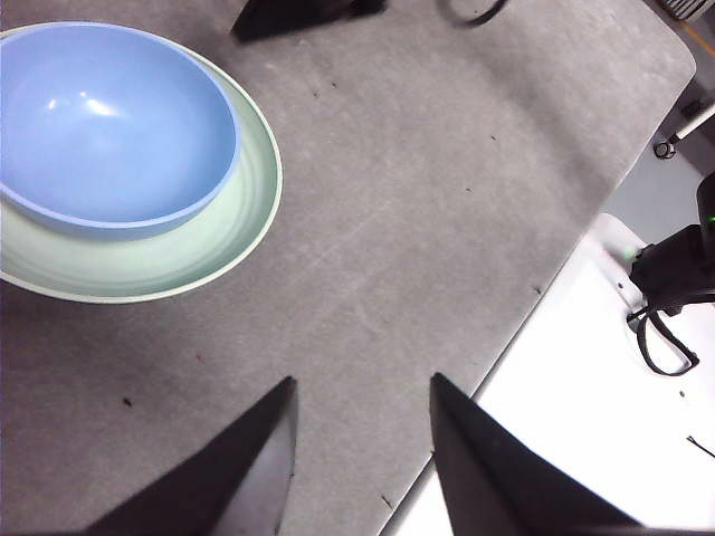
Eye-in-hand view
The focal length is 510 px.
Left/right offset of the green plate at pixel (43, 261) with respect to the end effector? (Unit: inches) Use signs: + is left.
6.5
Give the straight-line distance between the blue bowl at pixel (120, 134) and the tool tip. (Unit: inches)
10.9
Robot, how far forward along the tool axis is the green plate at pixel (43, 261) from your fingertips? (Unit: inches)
5.5
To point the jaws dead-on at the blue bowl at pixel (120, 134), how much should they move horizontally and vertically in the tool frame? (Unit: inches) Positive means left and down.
6.1, -1.5
